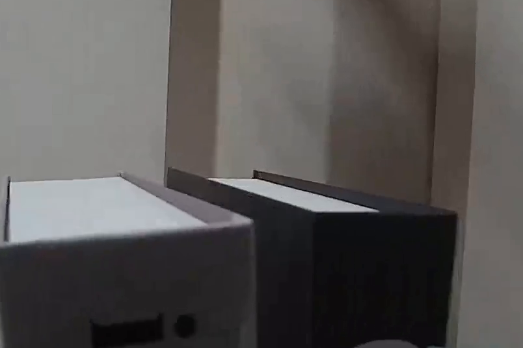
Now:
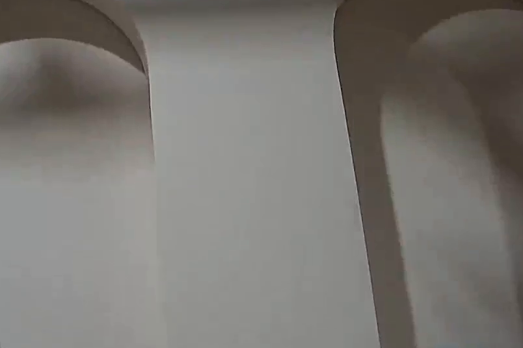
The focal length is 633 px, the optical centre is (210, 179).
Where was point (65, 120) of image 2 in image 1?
out of view
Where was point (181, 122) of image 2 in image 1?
out of view
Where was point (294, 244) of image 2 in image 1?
[95, 11]
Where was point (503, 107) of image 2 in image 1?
out of view
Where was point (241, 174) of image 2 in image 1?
out of view
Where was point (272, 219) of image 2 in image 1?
out of view
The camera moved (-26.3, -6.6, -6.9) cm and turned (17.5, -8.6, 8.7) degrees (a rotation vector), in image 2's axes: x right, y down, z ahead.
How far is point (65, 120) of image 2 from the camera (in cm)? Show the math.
In image 1: out of view, so can't triangulate
Estimated depth: about 177.8 cm
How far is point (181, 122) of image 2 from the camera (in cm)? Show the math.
In image 1: out of view, so can't triangulate
Estimated depth: about 159.0 cm
